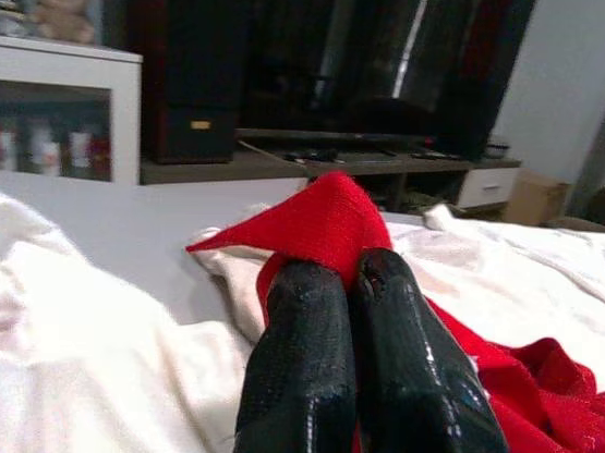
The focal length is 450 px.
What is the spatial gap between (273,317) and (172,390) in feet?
0.749

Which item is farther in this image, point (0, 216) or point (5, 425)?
point (0, 216)

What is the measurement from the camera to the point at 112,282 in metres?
0.344

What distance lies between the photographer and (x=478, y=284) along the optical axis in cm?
47.5

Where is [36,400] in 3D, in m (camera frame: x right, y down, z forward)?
(-0.133, 0.087, 0.222)

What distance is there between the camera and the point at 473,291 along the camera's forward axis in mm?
457

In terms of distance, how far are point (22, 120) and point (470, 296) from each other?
1.051 m

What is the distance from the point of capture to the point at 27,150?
1.085 metres

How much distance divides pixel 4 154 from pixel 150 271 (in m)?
0.815

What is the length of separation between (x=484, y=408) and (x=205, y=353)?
0.285 meters

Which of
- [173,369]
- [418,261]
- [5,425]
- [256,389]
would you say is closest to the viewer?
[256,389]

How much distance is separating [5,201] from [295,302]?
0.322 m

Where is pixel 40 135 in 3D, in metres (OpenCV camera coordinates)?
(-0.630, -0.219, 1.080)

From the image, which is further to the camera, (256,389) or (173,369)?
(173,369)

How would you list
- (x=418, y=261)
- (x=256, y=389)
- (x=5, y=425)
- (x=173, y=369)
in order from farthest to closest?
(x=418, y=261) > (x=173, y=369) > (x=5, y=425) > (x=256, y=389)

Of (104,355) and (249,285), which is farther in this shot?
(249,285)

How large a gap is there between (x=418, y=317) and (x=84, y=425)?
0.696 ft

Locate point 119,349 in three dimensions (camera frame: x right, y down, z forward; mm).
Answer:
(-115, 78, 279)

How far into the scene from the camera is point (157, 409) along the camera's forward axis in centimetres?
24.7

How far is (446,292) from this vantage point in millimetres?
446

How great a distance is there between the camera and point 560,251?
2.471 feet

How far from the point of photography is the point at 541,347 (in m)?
0.268

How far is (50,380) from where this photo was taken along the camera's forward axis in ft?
0.774
